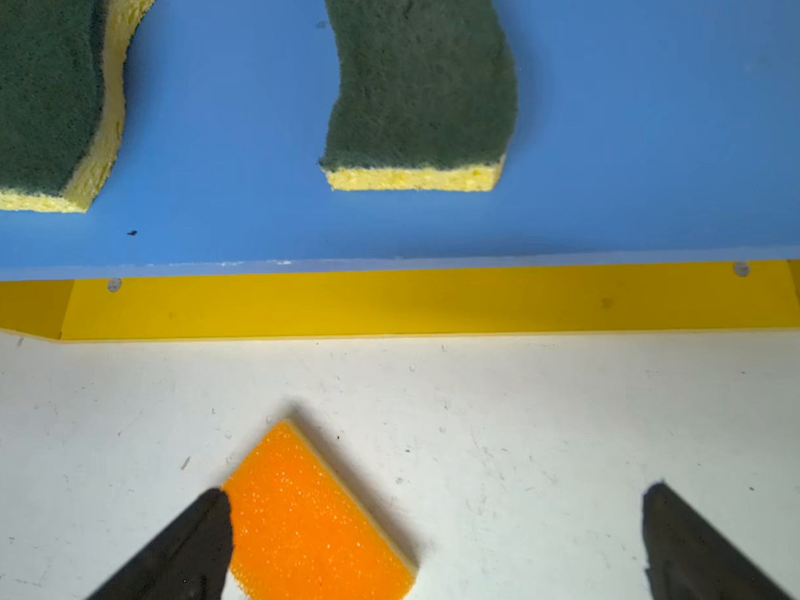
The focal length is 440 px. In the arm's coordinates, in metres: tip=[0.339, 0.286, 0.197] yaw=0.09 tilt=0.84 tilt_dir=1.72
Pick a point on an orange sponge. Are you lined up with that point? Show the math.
Orange sponge: at (319, 567)
Spot straight below the gripper: (455, 464)
Offset right in the image ≈ -0.075 m
Offset up in the image ≈ -0.047 m
Image right, in the arm's axes = (cos(yaw), sin(yaw)) = (cos(0.09), sin(0.09)) = (0.996, 0.090)
Image up, in the arm's axes = (-sin(yaw), cos(yaw)) = (-0.090, 0.996)
Move = offset right × image right + offset up × image up = -0.075 × (0.996, 0.090) + (-0.047) × (-0.090, 0.996) = (-0.070, -0.054) m
Target = tip + move = (0.339, 0.286) + (-0.070, -0.054) = (0.269, 0.232) m
Length of the move = √((-0.070)² + (-0.054)²) = 0.088 m
Lined up (within 0.02 m)? 0.088 ≥ 0.02, so no
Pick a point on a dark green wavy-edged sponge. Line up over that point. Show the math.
Dark green wavy-edged sponge: at (423, 118)
Spot straight below the gripper: (455, 464)
Offset right in the image ≈ -0.004 m
Offset up in the image ≈ 0.112 m
Image right, in the arm's axes = (cos(yaw), sin(yaw)) = (cos(0.09), sin(0.09)) = (0.996, 0.090)
Image up, in the arm's axes = (-sin(yaw), cos(yaw)) = (-0.090, 0.996)
Move = offset right × image right + offset up × image up = -0.004 × (0.996, 0.090) + 0.112 × (-0.090, 0.996) = (-0.014, 0.111) m
Target = tip + move = (0.339, 0.286) + (-0.014, 0.111) = (0.325, 0.397) m
Length of the move = √((-0.014)² + 0.111²) = 0.112 m
Lined up to begin with (within 0.02 m)? 0.112 ≥ 0.02, so no
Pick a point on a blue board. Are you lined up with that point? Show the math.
Blue board: at (770, 96)
Spot straight below the gripper: (455, 464)
Offset right in the image ≈ 0.130 m
Offset up in the image ≈ 0.129 m
Image right, in the arm's axes = (cos(yaw), sin(yaw)) = (cos(0.09), sin(0.09)) = (0.996, 0.090)
Image up, in the arm's axes = (-sin(yaw), cos(yaw)) = (-0.090, 0.996)
Move = offset right × image right + offset up × image up = 0.130 × (0.996, 0.090) + 0.129 × (-0.090, 0.996) = (0.118, 0.140) m
Target = tip + move = (0.339, 0.286) + (0.118, 0.140) = (0.457, 0.426) m
Length of the move = √(0.118² + 0.140²) = 0.183 m
Lined up (within 0.02 m)? 0.183 ≥ 0.02, so no
